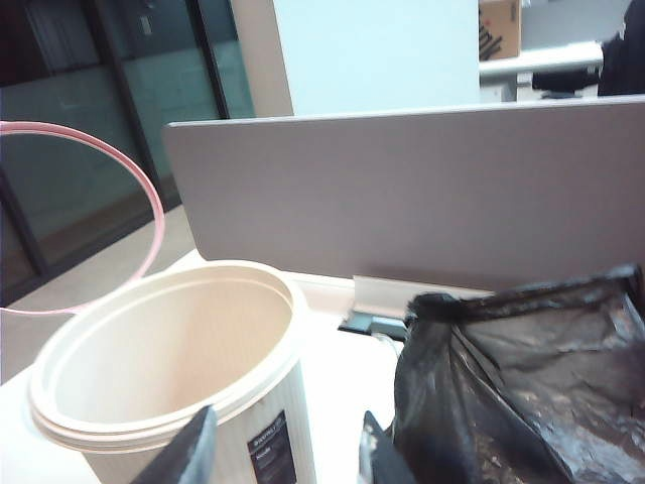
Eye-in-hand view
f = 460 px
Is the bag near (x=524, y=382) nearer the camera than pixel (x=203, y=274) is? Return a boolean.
True
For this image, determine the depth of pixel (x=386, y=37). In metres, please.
2.074 metres.
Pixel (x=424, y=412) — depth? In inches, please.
14.6 inches.
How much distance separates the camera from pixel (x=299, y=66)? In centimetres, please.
200.7 centimetres.
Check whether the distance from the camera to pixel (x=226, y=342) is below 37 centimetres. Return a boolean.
False
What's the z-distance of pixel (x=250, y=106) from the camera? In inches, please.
179.9 inches.
